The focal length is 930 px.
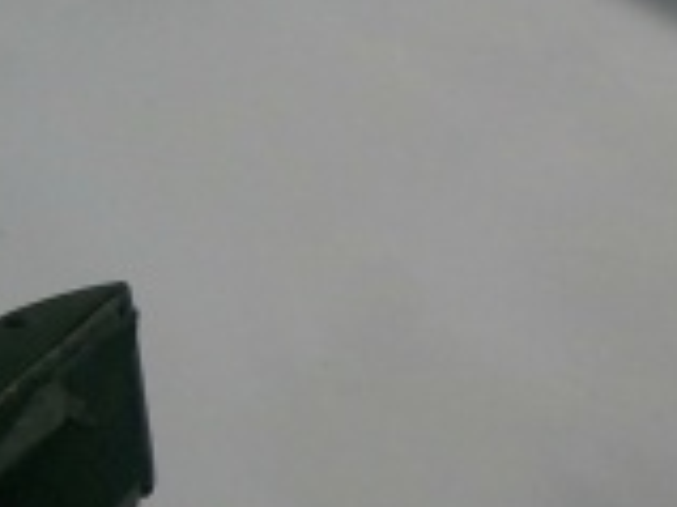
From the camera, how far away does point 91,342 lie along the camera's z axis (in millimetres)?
84

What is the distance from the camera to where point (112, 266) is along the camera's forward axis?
0.22m

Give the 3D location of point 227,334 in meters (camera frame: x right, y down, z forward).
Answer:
(-0.022, 0.017, 0.200)

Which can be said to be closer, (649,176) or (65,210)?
(649,176)

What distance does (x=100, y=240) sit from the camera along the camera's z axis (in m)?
0.22

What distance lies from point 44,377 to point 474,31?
0.594 feet

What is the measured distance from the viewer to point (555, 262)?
19.3 centimetres

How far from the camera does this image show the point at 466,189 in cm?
20.9

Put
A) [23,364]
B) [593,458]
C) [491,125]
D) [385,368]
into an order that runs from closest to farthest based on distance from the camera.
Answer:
[23,364] → [593,458] → [385,368] → [491,125]

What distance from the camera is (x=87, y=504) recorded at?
8.2 cm

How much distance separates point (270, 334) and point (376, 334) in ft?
0.07

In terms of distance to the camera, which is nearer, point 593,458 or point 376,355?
point 593,458

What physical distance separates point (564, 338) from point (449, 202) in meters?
0.04

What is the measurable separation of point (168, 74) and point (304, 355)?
0.09 m

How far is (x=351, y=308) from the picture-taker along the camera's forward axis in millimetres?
197

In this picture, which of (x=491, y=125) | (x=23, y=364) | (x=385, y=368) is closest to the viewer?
(x=23, y=364)

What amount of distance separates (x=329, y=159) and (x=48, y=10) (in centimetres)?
10.3

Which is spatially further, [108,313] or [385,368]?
[385,368]

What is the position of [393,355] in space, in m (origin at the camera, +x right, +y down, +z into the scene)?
(0.012, 0.021, 0.189)

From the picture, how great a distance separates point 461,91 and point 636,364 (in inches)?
3.33

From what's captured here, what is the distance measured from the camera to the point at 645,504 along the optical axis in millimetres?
160

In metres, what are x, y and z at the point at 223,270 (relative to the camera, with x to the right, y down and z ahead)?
(-0.024, 0.004, 0.210)

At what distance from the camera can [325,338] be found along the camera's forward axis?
0.19 meters
